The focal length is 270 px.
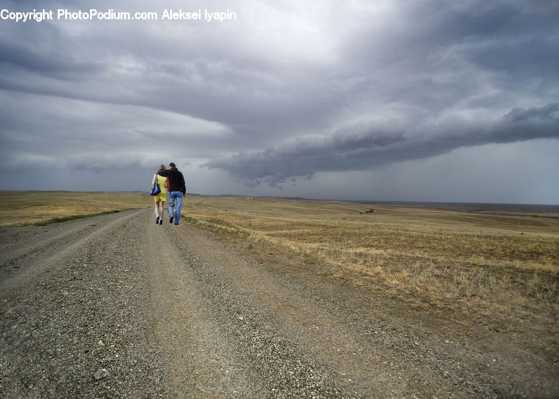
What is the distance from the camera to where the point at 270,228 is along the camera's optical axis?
39.6m

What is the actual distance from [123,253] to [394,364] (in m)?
11.2

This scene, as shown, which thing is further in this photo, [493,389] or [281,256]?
[281,256]

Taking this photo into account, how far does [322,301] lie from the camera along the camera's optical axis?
726cm

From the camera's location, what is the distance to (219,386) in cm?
371

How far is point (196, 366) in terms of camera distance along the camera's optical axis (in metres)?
4.09

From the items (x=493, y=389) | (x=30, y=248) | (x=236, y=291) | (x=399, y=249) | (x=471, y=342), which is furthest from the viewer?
(x=399, y=249)

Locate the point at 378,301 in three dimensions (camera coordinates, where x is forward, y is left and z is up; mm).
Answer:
(7605, -2831, -2911)

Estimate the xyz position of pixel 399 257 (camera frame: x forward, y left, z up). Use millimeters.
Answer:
(16703, -7544, -3626)

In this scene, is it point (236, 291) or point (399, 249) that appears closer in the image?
point (236, 291)

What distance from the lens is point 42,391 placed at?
337 cm

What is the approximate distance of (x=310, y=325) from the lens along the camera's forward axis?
5754 mm

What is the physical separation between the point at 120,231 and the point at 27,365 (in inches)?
617

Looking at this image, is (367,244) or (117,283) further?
(367,244)

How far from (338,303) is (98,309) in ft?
19.1

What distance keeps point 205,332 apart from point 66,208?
7494 centimetres

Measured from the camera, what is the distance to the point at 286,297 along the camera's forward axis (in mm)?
7410

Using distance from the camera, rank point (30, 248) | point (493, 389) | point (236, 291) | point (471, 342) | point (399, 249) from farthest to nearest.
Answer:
point (399, 249) > point (30, 248) > point (236, 291) > point (471, 342) > point (493, 389)

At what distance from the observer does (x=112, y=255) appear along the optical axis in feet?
36.0

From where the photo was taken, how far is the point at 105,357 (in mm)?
4219

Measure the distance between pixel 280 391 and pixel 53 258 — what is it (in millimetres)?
10974

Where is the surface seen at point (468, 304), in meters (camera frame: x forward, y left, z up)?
(7.62, -5.42, -3.01)

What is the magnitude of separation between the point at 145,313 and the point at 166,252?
6516mm
